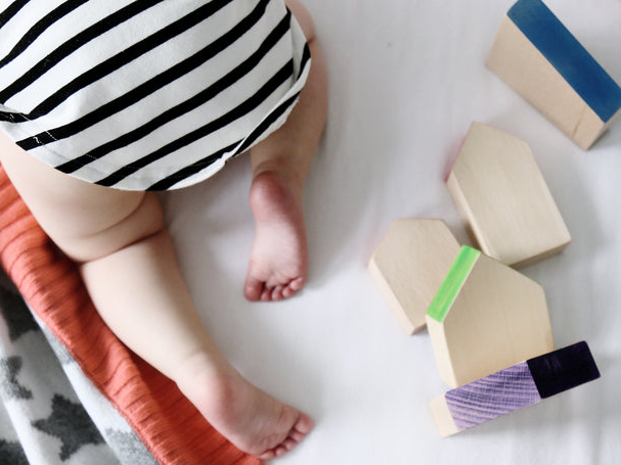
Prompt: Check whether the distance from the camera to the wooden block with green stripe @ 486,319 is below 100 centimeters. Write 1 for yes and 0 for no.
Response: 1

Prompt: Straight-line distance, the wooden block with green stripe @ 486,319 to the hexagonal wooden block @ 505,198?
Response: Just about 107 millimeters.

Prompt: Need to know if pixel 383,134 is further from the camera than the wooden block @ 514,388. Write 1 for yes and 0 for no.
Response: 1

